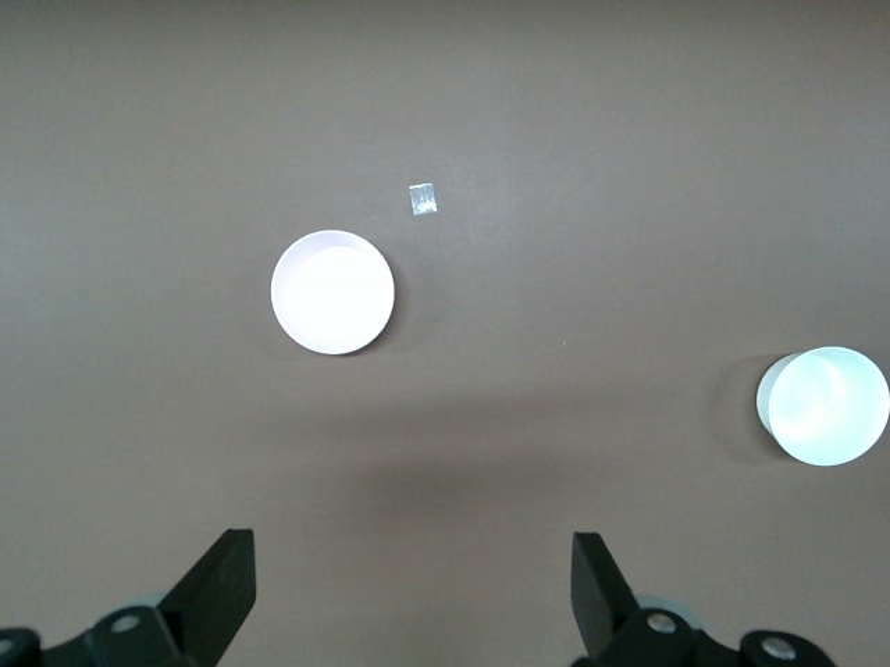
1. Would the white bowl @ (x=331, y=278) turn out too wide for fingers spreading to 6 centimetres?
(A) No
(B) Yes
B
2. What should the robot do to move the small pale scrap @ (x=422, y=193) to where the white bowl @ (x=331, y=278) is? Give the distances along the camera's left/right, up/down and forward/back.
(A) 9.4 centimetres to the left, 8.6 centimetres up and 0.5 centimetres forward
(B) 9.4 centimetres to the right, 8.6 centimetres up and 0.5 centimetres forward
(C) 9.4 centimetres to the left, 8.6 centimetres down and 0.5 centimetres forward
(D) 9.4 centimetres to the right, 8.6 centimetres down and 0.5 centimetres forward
C
